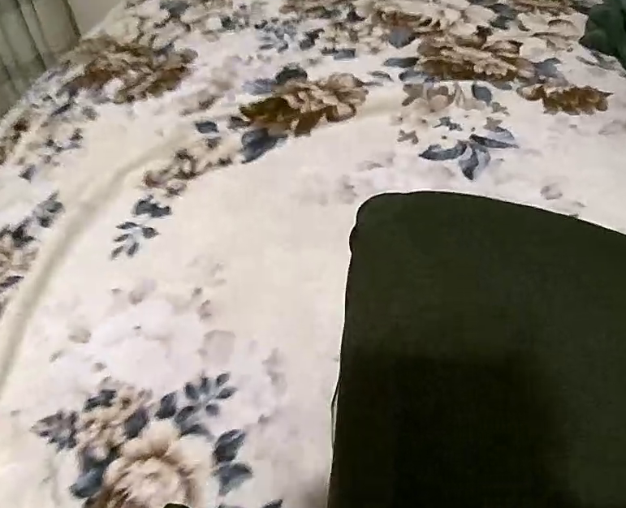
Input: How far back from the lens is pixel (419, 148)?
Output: ~527 mm
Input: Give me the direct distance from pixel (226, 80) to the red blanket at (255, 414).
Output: red blanket not visible
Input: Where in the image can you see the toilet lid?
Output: not in frame
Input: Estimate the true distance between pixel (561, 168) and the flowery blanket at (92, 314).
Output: ~501 mm
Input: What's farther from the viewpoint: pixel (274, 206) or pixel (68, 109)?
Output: pixel (68, 109)
